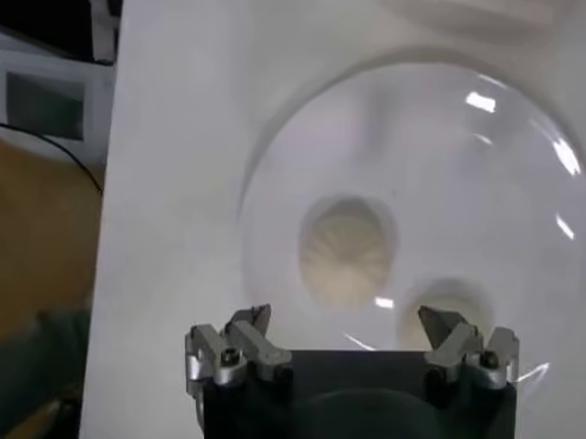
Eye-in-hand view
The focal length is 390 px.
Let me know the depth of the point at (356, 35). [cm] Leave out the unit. 36
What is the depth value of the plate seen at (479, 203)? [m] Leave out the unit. 0.35
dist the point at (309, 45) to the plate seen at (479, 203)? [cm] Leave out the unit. 21
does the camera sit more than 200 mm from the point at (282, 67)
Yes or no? Yes
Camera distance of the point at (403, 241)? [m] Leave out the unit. 0.36
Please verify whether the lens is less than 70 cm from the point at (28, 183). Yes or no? No
